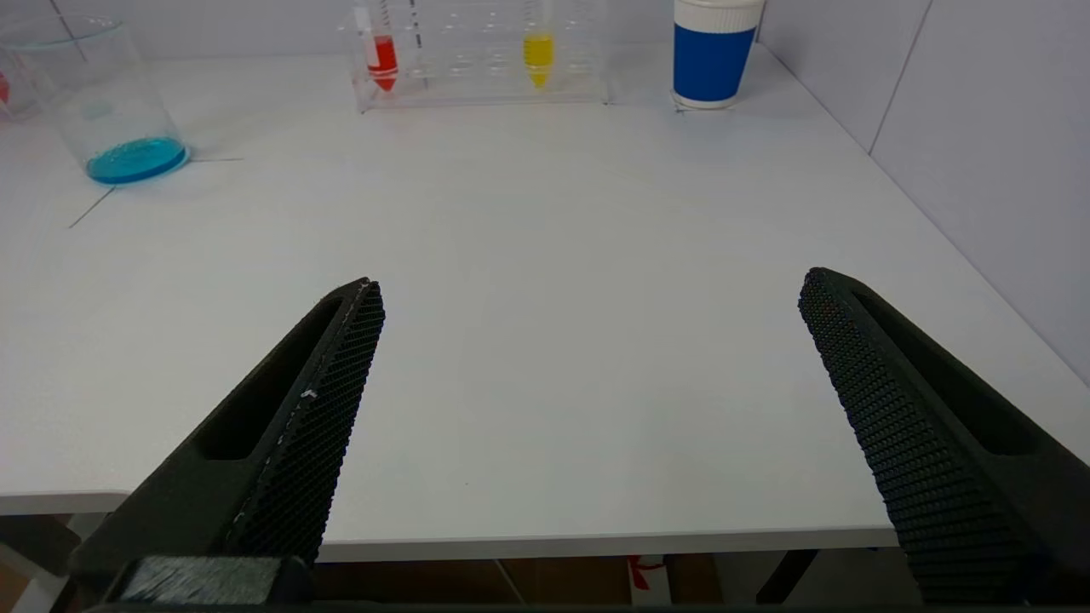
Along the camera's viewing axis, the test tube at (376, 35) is 488 mm out.
